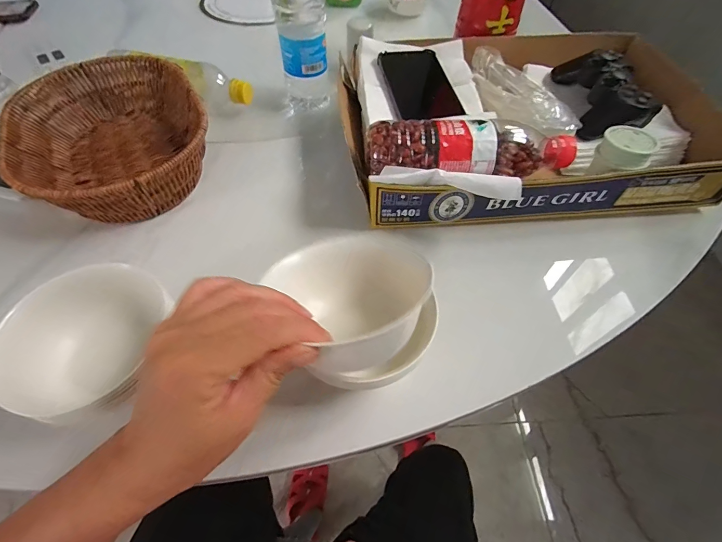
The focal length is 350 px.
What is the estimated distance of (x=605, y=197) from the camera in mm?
371

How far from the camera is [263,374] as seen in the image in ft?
0.584

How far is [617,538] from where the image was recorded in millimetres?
848

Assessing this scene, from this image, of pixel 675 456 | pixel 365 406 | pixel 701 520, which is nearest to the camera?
pixel 365 406

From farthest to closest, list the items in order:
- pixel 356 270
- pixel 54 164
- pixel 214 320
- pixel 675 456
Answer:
pixel 675 456 > pixel 54 164 > pixel 356 270 > pixel 214 320

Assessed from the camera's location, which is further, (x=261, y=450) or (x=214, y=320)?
(x=261, y=450)

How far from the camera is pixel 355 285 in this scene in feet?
0.832

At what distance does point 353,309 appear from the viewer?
25.3 cm

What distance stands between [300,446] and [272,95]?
0.499 m

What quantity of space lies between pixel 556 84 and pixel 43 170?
2.168ft

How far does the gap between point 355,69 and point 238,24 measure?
45.4cm

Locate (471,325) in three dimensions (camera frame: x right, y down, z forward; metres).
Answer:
(0.129, 0.064, 0.412)

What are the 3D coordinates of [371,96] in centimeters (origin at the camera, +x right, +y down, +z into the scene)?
(1.2, -20.5, 41.5)

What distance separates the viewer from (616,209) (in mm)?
384

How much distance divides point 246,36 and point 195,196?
0.493 meters

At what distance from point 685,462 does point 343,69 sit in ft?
3.879

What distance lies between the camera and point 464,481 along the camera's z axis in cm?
52.1

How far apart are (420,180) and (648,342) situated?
1160 millimetres

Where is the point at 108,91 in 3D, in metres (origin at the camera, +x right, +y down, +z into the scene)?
(-0.352, -0.250, 0.493)

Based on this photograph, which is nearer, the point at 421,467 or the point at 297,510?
the point at 421,467

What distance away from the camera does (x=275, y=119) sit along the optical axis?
527 mm

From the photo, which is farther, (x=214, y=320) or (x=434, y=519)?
(x=434, y=519)

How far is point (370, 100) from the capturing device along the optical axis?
0.410 meters
